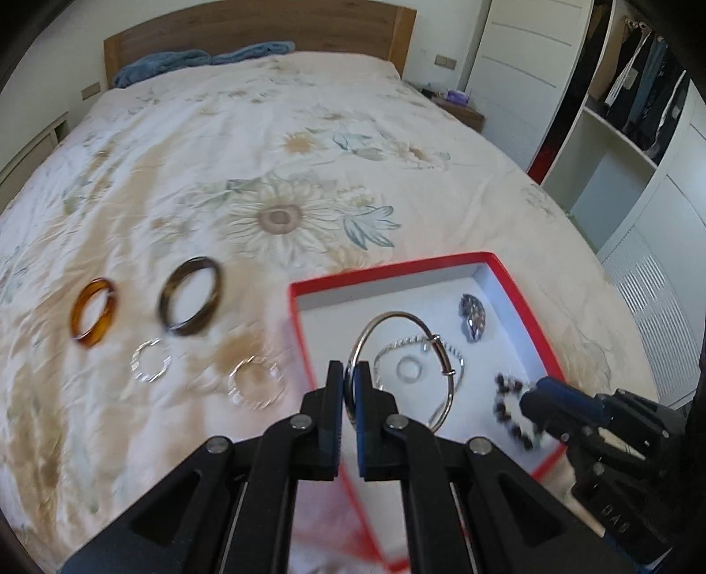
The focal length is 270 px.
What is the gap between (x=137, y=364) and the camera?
17.6cm

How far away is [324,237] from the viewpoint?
0.268m

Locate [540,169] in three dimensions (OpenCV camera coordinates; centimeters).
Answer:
(105.0, -70.4, 109.7)

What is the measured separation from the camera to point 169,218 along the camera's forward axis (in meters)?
0.263

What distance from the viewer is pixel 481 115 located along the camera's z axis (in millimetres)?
1282

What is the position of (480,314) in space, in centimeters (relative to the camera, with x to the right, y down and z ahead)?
(12.3, 1.6, 23.4)

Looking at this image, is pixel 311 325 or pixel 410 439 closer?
pixel 410 439

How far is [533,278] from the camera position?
283 mm

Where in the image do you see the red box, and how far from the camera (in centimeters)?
(384,271), 21.6 centimeters

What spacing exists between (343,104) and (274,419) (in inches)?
28.04

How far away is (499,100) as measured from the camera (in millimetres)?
1140

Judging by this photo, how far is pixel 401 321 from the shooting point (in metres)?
0.230

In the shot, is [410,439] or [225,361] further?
[225,361]

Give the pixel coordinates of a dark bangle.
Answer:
(191, 297)

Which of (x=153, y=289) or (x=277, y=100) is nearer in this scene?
(x=153, y=289)

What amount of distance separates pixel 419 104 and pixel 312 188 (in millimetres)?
719

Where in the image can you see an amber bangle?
[93, 311]

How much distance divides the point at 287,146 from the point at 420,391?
400mm

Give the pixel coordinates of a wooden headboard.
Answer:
(260, 26)

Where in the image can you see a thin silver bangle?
(443, 355)

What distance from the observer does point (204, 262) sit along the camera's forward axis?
0.225 m

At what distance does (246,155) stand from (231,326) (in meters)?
0.295
